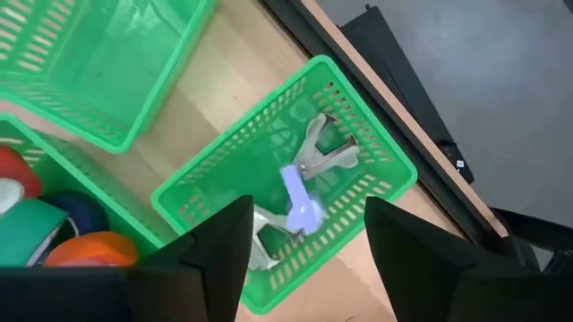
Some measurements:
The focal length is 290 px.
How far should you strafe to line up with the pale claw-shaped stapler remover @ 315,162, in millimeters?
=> 15 mm to the right
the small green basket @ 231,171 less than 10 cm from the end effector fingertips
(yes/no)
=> no
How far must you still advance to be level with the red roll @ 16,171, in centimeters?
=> roughly 6.6 cm
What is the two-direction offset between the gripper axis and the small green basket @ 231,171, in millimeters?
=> 57 mm to the left; 39 mm down
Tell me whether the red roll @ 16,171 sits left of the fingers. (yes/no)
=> yes
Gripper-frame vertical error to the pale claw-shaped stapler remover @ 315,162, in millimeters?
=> 33 mm down
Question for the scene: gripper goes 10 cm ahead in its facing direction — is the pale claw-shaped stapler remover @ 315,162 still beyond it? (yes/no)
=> yes
